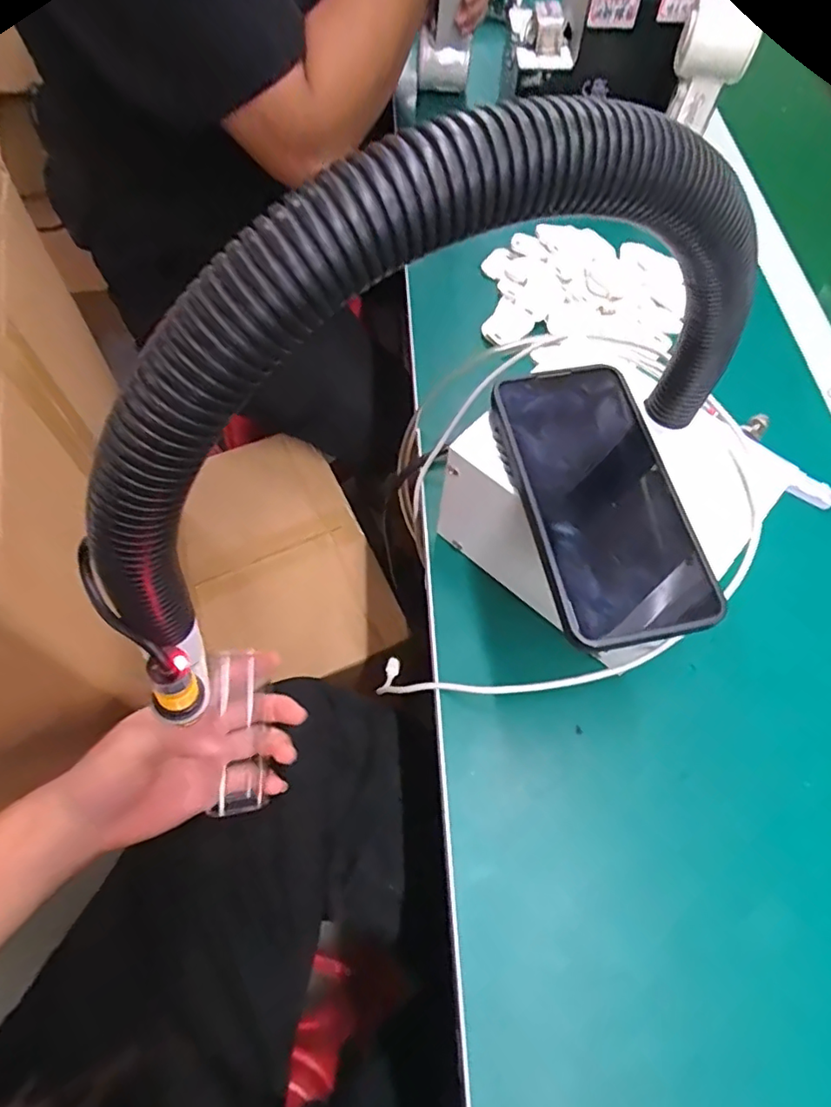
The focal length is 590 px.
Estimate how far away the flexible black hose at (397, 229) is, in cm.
21.8
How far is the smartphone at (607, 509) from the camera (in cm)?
31.1
